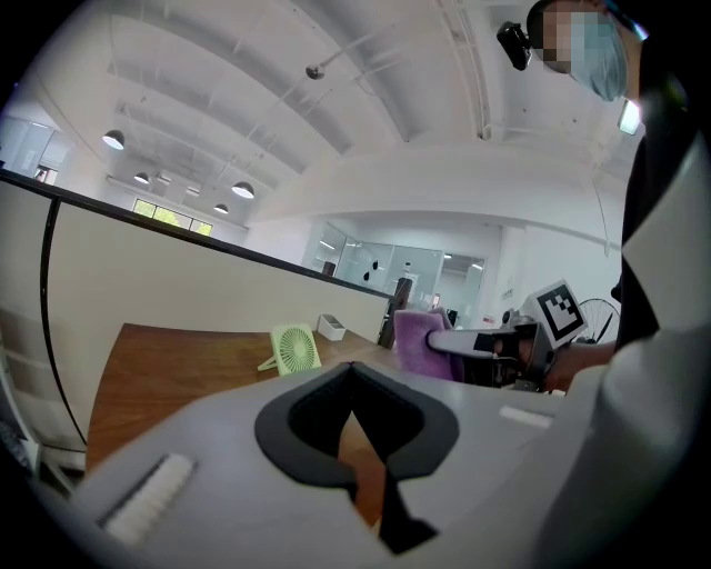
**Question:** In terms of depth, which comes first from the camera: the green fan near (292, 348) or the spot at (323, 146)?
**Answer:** The green fan near (292, 348).

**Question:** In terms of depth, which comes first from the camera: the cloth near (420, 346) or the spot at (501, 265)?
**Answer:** The cloth near (420, 346).

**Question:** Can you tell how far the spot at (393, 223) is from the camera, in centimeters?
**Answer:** 387.8 centimeters.

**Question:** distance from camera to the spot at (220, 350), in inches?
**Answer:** 14.4 inches.

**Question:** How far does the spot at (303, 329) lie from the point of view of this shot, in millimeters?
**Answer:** 421 millimeters.

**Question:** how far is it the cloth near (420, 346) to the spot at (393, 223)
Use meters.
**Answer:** 4.089 meters.

